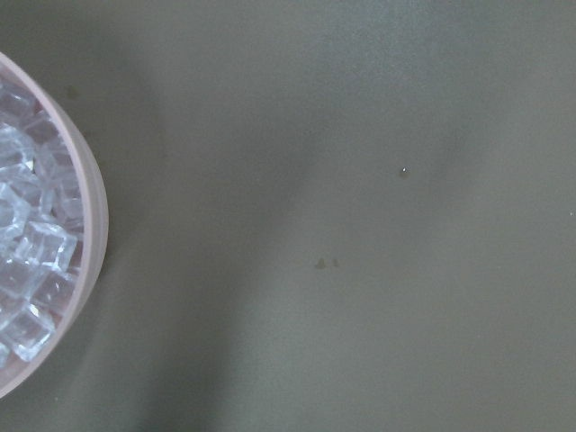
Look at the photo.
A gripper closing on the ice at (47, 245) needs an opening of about 0.03 m.
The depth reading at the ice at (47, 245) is 0.23 m.
